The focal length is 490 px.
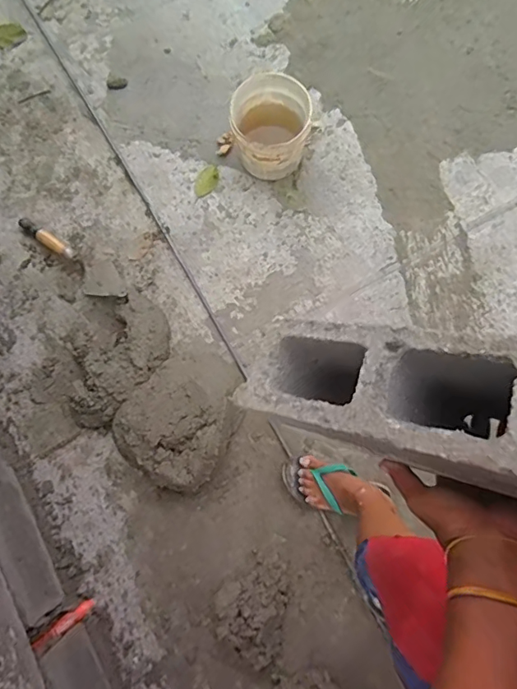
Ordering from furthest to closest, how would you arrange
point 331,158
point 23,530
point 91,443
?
point 331,158
point 91,443
point 23,530

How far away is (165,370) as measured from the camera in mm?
1228

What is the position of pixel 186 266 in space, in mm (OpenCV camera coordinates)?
(-194, -211, 1314)

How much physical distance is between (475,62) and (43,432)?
5.375 feet

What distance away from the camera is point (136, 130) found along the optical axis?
1.42 m

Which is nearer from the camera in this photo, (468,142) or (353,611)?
(353,611)

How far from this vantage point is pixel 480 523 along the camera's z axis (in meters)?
0.44

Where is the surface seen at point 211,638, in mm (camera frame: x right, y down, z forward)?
(-110, 684, 1165)

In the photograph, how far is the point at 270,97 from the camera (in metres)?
1.32

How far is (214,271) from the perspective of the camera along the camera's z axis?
51.83 inches

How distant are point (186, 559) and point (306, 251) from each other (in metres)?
0.84

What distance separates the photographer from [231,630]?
1.12 metres

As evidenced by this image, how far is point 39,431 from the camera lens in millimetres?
1240

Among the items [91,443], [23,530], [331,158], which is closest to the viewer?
[23,530]

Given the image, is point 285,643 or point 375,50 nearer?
point 285,643

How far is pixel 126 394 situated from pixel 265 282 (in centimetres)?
46.0

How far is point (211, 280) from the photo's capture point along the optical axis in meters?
1.31

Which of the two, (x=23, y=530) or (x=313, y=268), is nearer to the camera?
(x=23, y=530)

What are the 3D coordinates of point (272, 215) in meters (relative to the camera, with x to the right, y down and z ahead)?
(0.038, -0.358, 1.348)

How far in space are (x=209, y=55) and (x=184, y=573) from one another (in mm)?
1470

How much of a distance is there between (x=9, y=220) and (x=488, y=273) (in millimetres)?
1325

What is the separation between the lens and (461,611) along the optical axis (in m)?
0.40

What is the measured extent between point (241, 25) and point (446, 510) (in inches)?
62.59
